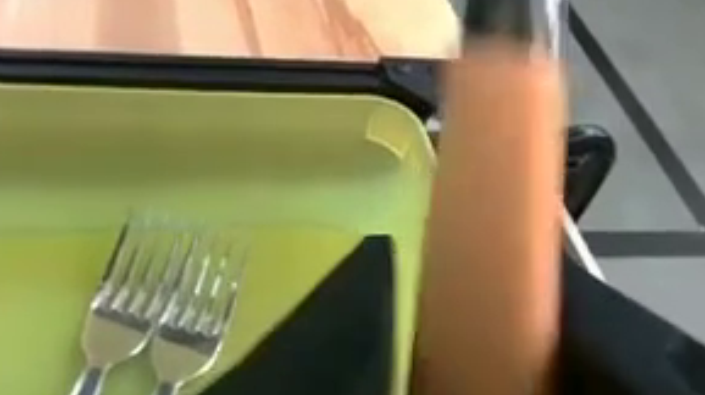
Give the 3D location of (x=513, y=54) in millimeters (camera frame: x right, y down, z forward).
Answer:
(17, -15, 83)

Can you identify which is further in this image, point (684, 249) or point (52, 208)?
point (684, 249)

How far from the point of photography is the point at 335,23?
1.551ft

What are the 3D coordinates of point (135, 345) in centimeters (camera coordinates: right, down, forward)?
(-7.6, 5.2, 28.9)

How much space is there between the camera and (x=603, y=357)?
2.91 inches

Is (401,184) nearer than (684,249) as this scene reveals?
Yes

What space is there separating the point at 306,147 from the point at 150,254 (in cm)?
7.6

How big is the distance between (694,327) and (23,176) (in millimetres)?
1480

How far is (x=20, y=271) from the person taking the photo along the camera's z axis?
307 millimetres

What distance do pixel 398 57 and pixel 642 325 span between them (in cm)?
36.5

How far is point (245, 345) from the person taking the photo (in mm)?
305

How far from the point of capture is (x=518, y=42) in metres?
0.084

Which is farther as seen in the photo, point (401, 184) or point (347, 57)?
point (347, 57)

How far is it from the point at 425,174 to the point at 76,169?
13.8 cm

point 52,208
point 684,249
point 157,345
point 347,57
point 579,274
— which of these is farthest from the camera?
point 684,249

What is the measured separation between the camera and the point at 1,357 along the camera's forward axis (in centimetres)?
28.1

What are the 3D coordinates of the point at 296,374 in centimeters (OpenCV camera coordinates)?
(-0.5, 1.5, 6.9)

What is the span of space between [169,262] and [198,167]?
0.042 m

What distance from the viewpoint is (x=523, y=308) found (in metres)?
0.079

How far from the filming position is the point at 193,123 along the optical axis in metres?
0.316

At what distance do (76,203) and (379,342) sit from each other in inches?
10.77

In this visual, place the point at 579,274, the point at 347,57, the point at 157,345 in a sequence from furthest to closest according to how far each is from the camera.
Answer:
the point at 347,57, the point at 157,345, the point at 579,274

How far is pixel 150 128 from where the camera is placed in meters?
0.312
